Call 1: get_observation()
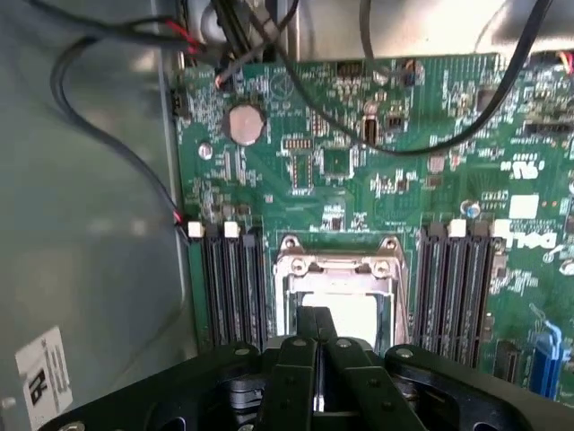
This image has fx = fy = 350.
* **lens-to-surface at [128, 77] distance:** 15.5 cm
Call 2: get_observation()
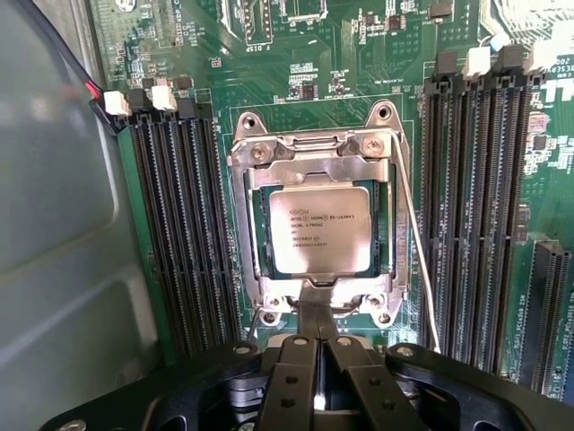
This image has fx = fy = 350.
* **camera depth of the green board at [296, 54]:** 14.1 cm
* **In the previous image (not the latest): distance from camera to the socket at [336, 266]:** 19.7 cm
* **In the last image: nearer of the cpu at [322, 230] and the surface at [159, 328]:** The cpu at [322, 230]
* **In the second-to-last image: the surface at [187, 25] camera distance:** 19.7 cm
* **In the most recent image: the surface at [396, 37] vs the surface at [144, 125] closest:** The surface at [396, 37]
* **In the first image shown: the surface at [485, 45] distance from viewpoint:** 17.5 cm
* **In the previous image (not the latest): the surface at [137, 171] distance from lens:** 16.5 cm
